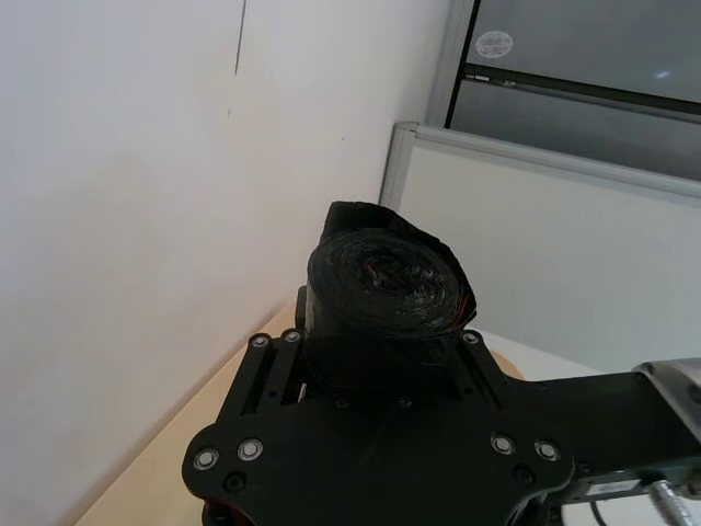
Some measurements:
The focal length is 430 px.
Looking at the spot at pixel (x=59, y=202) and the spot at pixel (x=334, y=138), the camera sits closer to the spot at pixel (x=59, y=202).
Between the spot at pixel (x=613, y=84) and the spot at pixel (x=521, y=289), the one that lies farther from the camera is the spot at pixel (x=613, y=84).
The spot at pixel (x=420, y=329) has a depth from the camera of 0.118 meters.
